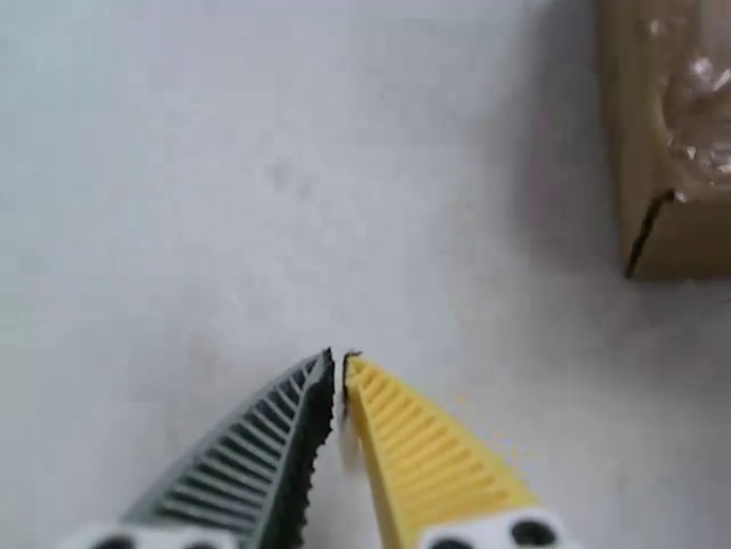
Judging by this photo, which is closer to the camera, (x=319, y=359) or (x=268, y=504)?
(x=268, y=504)

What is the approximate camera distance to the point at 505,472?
0.090m

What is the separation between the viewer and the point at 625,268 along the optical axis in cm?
16.4

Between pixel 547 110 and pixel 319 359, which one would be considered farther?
pixel 547 110

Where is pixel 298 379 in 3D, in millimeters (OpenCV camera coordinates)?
(-16, 24, 120)

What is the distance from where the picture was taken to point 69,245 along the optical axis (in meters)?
0.249

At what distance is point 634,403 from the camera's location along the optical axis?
15.2 cm

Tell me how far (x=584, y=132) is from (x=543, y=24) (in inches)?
2.18

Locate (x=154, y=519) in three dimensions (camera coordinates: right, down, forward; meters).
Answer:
(-0.033, 0.037, 0.079)

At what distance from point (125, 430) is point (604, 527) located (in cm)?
17.1

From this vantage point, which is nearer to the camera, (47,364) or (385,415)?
(385,415)

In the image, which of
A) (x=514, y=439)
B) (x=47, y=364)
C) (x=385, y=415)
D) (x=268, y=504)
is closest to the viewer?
(x=268, y=504)

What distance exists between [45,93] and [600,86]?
0.297 metres

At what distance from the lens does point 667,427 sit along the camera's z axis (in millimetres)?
147

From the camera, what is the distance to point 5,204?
0.275 metres

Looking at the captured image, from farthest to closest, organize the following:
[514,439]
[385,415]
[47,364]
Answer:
1. [47,364]
2. [514,439]
3. [385,415]

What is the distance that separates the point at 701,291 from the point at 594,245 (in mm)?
34

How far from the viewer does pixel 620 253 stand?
0.168 meters

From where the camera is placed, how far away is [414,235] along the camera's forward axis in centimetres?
19.4

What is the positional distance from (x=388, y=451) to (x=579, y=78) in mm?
165

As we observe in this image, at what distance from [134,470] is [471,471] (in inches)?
5.98

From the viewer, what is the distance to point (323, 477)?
0.160 metres

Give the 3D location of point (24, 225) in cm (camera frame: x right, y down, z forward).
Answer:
(-17.5, -2.5, 26.4)
